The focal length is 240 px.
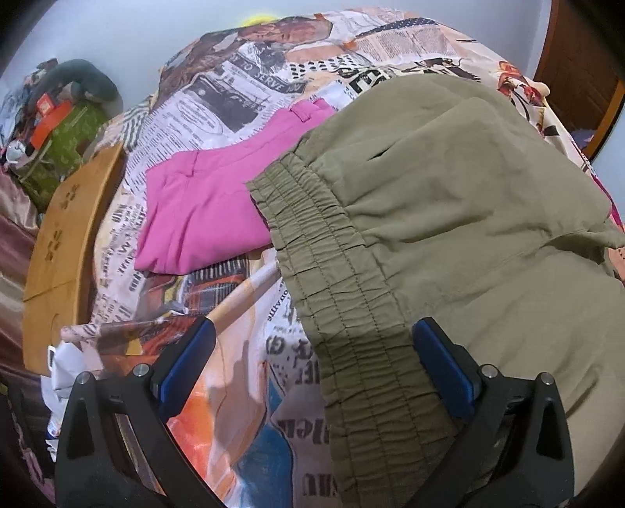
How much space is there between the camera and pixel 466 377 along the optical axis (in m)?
0.06

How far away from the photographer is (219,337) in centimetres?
17.8

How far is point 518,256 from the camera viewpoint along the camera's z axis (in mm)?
108

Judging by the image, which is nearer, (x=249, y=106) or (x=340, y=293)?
(x=340, y=293)

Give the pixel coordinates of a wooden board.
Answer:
[63,235]

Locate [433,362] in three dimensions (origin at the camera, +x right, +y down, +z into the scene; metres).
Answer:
(0.050, 0.046, 0.084)

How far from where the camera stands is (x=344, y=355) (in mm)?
111

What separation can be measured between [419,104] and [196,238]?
0.748 ft

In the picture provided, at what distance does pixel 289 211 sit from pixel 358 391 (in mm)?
120

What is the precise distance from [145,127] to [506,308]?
21.02 inches

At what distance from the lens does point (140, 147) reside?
294mm

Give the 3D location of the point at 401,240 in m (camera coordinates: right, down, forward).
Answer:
(0.050, -0.006, 0.129)

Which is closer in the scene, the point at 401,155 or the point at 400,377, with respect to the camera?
the point at 400,377

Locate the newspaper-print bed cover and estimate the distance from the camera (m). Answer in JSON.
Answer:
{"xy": [219, 110], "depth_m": 0.314}

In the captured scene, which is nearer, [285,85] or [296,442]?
[296,442]

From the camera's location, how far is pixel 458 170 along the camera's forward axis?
0.424 feet

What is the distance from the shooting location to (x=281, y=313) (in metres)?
0.16

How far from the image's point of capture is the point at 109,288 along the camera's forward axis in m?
0.17

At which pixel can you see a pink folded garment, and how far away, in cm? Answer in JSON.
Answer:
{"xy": [211, 203], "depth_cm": 21.9}

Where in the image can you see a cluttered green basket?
(66, 133)

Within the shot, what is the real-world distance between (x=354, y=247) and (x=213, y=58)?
47.9 centimetres
